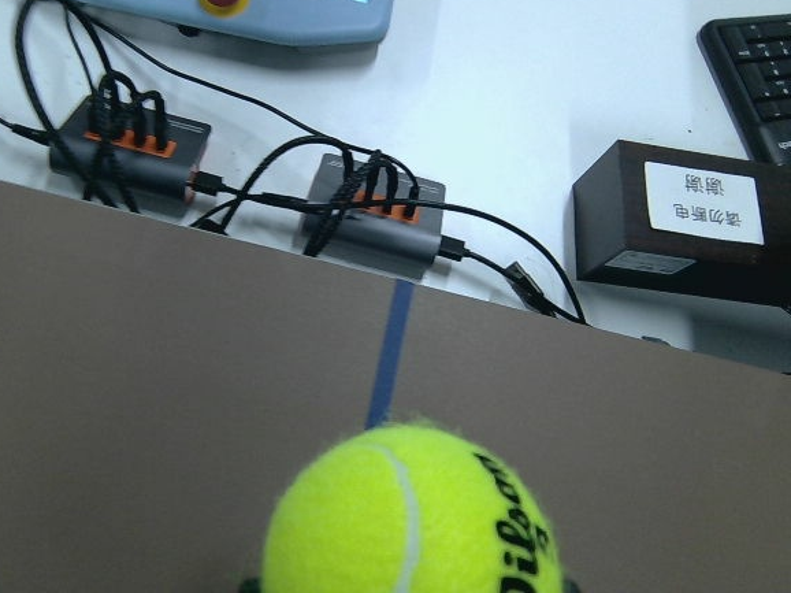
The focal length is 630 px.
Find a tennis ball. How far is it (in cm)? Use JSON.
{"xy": [405, 510], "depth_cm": 12.6}
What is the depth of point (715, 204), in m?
0.426
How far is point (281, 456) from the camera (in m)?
0.305
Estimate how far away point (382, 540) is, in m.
0.124
